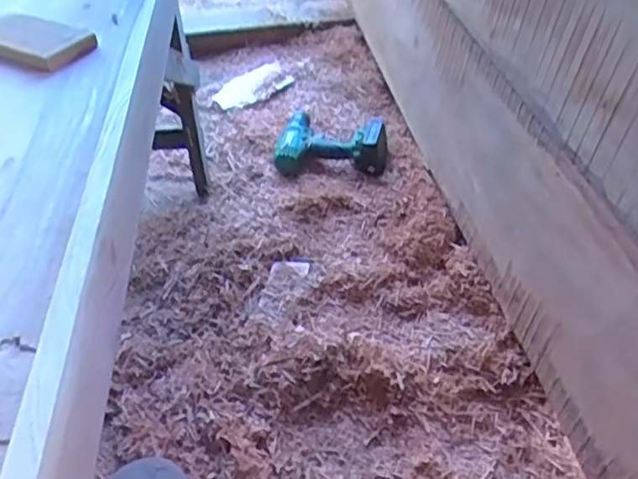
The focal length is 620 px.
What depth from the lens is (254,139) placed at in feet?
4.12

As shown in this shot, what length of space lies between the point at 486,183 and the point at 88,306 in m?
0.66

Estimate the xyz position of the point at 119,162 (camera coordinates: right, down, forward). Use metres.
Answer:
(-0.121, -0.047, 0.379)

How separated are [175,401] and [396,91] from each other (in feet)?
2.31

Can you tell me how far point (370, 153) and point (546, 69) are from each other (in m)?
0.47

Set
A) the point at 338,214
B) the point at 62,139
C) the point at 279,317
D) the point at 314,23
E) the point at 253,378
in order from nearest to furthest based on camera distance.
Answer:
the point at 62,139
the point at 253,378
the point at 279,317
the point at 338,214
the point at 314,23

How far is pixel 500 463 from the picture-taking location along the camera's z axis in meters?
0.73

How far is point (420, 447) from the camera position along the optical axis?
0.76 metres

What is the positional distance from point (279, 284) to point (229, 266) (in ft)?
0.27

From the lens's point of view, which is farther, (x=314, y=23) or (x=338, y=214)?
(x=314, y=23)

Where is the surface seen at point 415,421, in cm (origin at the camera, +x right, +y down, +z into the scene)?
(12.1, 22.6, 77.4)

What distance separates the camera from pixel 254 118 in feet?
4.32

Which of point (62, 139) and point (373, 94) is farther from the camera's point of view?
point (373, 94)

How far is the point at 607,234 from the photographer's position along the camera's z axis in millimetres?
603

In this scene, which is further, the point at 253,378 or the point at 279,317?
the point at 279,317

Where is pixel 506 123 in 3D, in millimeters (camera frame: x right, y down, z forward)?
(235, -144, 778)

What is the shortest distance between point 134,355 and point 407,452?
398 millimetres

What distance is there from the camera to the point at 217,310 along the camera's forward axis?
918 mm

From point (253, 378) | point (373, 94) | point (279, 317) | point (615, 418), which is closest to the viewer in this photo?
point (615, 418)

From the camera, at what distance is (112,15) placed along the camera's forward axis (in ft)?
2.10

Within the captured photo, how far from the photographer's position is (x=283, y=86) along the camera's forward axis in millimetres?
1388

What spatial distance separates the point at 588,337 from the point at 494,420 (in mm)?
183

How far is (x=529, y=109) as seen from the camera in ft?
2.43
